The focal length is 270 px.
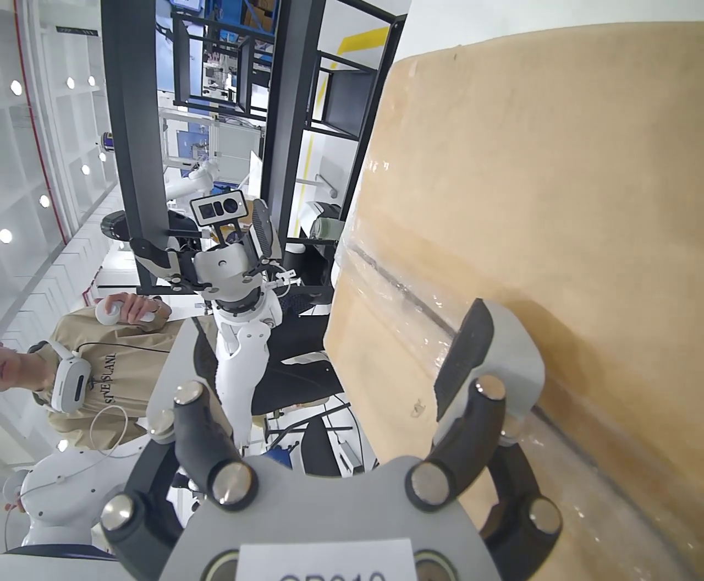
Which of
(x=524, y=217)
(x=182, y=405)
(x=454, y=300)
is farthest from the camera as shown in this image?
(x=454, y=300)

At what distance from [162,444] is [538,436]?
0.408 feet

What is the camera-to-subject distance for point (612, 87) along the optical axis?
65 millimetres

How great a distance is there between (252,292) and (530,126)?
12.36 inches

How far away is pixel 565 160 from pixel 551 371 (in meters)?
0.07

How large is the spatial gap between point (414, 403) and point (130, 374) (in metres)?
0.94

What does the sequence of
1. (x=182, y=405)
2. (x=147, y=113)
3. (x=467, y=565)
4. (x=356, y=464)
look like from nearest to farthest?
(x=467, y=565) < (x=182, y=405) < (x=147, y=113) < (x=356, y=464)

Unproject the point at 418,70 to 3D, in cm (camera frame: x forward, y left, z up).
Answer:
(13.8, -4.1, 12.2)

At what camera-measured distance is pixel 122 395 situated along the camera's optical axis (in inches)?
29.69

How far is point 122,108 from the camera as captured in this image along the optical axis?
44.8 cm

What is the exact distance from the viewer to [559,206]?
82 mm

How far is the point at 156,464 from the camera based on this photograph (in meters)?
0.07

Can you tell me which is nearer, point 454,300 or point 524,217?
point 524,217

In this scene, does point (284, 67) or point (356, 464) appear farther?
point (356, 464)

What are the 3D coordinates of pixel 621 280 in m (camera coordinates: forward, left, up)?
(0.068, -0.076, 0.003)

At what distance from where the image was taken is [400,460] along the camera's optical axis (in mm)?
60

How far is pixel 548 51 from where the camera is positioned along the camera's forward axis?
7.9 cm

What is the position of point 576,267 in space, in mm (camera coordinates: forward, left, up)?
(79, -72, 8)

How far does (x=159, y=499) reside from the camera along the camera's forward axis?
6.7 centimetres

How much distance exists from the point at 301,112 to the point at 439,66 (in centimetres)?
51.8

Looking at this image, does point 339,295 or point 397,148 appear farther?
point 339,295

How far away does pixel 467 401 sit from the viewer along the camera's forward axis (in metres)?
0.07

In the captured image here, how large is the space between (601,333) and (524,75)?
92mm
